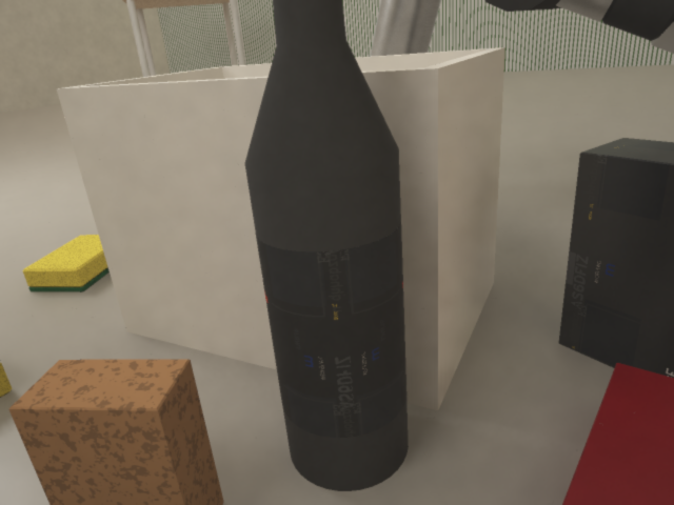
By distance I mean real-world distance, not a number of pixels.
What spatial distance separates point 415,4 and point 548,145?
22.47 inches

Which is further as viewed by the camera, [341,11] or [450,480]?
[450,480]

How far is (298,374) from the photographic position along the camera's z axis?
0.854 ft

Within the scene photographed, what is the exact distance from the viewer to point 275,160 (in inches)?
8.54

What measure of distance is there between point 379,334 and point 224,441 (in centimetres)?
14.9

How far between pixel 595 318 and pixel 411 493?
0.191 meters

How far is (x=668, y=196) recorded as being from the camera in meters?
0.301

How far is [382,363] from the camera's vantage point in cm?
25.9

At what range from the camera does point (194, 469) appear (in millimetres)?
246

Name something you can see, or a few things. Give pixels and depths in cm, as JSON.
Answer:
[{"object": "sponge", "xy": [68, 267], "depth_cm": 55.2}, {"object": "box", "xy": [118, 433], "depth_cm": 22.0}]

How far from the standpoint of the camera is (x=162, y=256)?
0.405 metres

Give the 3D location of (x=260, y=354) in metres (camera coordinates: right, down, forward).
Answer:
(-0.061, 0.081, 0.398)

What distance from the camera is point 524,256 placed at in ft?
1.810

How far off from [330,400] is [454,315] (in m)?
0.131

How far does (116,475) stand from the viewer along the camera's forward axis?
0.231 meters

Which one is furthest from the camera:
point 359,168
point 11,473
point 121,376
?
point 11,473

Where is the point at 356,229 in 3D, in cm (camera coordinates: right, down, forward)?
(0.9, -1.0, 22.4)
